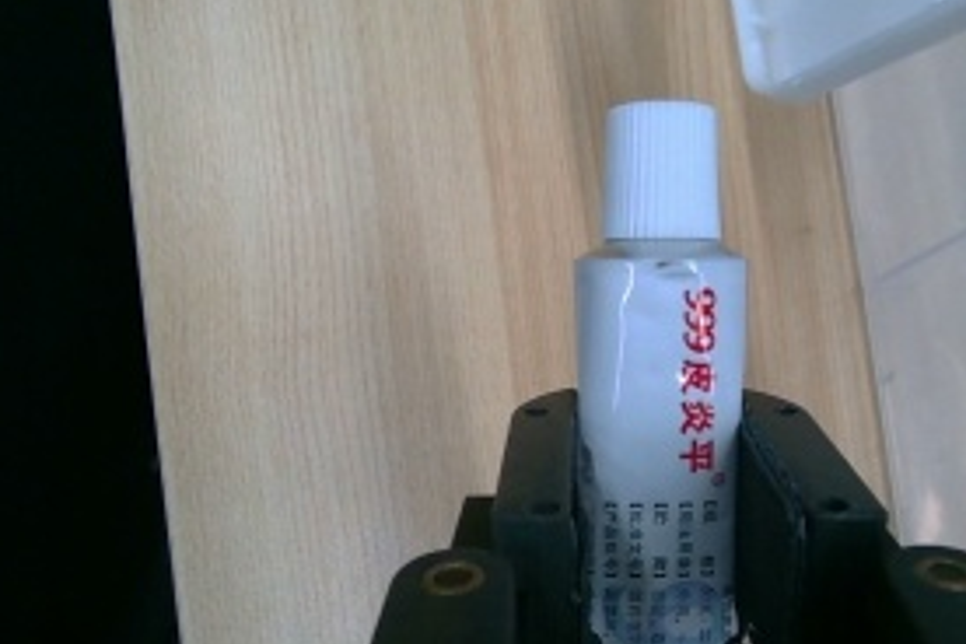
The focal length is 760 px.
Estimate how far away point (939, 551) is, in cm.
7.2
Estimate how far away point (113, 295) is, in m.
0.176
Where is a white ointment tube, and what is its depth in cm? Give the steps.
Position in the image: (659, 285)
Edges: (581, 459), (735, 461)
Size in the image = sqrt((735 - 581)^2 + (461 - 459)^2) = 154 px
Physical size: about 1.8 cm
Depth = focal length * physical size / size in the image = 760 * 1.8 / 154 = 8.9 cm
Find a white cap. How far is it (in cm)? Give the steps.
Position in the image: (659, 197)
Edges: (661, 103), (661, 236)
Size in the image = 236 - 103 = 133 px
Physical size: about 1.6 cm
Depth = focal length * physical size / size in the image = 760 * 1.6 / 133 = 9.1 cm
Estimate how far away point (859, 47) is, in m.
0.123
